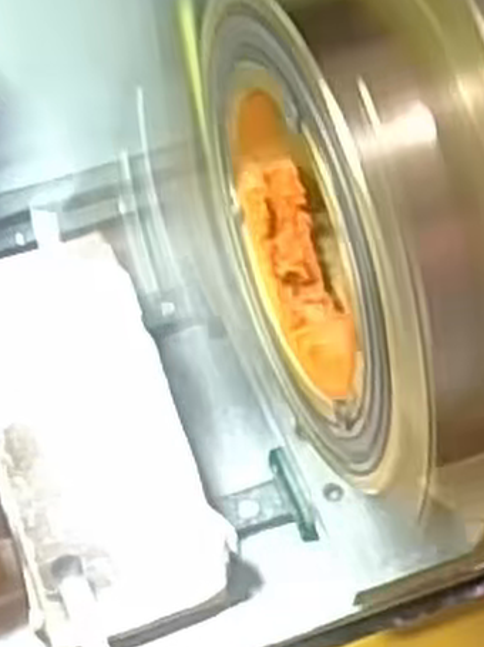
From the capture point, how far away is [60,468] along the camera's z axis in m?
0.335

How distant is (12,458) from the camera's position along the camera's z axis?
0.331 meters

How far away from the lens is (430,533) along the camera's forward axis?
0.304 meters

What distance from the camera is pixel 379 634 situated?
0.325m

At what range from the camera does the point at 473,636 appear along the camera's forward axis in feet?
1.078

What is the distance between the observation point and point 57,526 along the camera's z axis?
32.2cm
